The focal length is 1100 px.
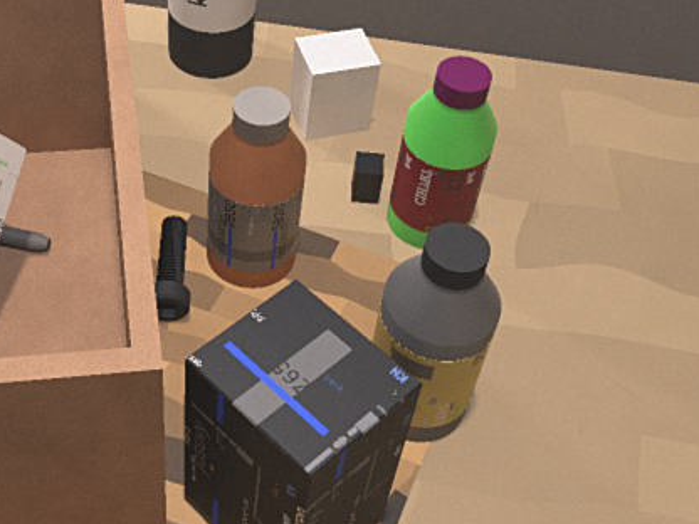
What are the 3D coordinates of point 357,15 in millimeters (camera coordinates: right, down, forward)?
(7, -256, 1147)

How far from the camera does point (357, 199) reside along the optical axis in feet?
2.272

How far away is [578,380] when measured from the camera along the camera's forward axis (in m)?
0.626

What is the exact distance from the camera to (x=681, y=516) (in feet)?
1.897

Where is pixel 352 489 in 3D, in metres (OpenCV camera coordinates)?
(0.001, 0.098, 0.477)

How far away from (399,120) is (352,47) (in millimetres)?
68

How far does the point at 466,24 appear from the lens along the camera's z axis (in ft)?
3.748

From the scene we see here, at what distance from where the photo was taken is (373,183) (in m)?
0.682

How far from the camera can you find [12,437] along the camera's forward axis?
1.340ft

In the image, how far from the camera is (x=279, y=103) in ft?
1.865

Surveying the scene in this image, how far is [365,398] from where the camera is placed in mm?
450

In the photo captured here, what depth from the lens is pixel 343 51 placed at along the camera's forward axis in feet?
2.300

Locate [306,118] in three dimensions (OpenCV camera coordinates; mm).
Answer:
(-28, -93, 713)
